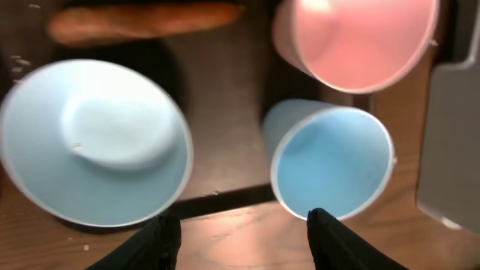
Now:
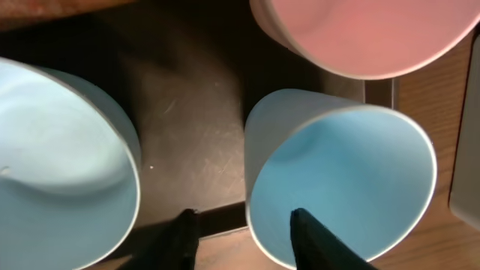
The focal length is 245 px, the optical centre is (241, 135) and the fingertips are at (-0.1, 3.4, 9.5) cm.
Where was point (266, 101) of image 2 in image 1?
[278, 107]
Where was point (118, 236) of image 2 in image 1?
[161, 205]
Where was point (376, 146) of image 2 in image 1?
[356, 140]
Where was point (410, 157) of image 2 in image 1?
[376, 147]
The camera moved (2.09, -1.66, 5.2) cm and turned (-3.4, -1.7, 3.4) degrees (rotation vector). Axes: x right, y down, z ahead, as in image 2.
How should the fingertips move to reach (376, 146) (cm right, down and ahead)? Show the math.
In image 1: (356, 140)
Lens distortion: small
Corrected for the turn = (356, 140) rotated by (3.4, 1.7, -3.4) degrees = (365, 118)
Parallax in y = 118 − 146 = -28 px
Pixels from centre = 118 − 135 = -17 px
Depth = (focal length × move down − pixels from centre × move ahead) ÷ parallax = (245 × (-1.66) − (-17) × 5.2) ÷ (-28) = (-406.7 − (-88.4)) ÷ (-28) = -318.3 ÷ (-28) = 11.4 cm
Right of the camera = (x − centre x) × depth ÷ focal length = (376 − 241) × 11.4 ÷ 245 = 6.3 cm
Down from the camera = (y − centre y) × depth ÷ focal length = (146 − 135) × 11.4 ÷ 245 = 0.5 cm
From the fingertips = (right, down, depth) − fingertips = (6.3, 0.5, 11.4) − (-0.1, 3.4, 9.5) = (6.4, -2.9, 1.9) cm
Is that point where the fingertips would close? no
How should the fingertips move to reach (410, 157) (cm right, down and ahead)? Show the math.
In image 1: (376, 147)
Lens distortion: small
Corrected for the turn = (376, 147) rotated by (3.4, 1.7, -3.4) degrees = (386, 124)
Parallax in y = 124 − 157 = -33 px
Pixels from centre = 124 − 135 = -11 px
Depth = (focal length × move down − pixels from centre × move ahead) ÷ parallax = (245 × (-1.66) − (-11) × 5.2) ÷ (-33) = (-406.7 − (-57.2)) ÷ (-33) = -349.5 ÷ (-33) = 10.6 cm
Right of the camera = (x − centre x) × depth ÷ focal length = (410 − 241) × 10.6 ÷ 245 = 7.3 cm
Down from the camera = (y − centre y) × depth ÷ focal length = (157 − 135) × 10.6 ÷ 245 = 1.0 cm
From the fingertips = (right, down, depth) − fingertips = (7.3, 1.0, 10.6) − (-0.1, 3.4, 9.5) = (7.4, -2.4, 1.1) cm
Is that point where the fingertips would close? no
